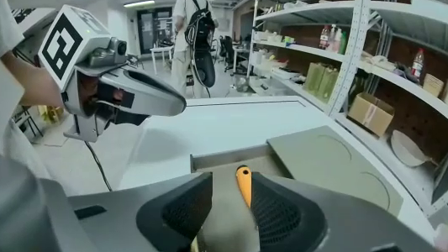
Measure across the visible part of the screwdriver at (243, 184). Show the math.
True size ≈ 5.3 cm
Opposite edges: (243, 165), (243, 201)
Size in pixels = 201 - 165 = 36 px
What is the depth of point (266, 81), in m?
1.82
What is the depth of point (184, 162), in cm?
22.3
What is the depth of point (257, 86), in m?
2.20
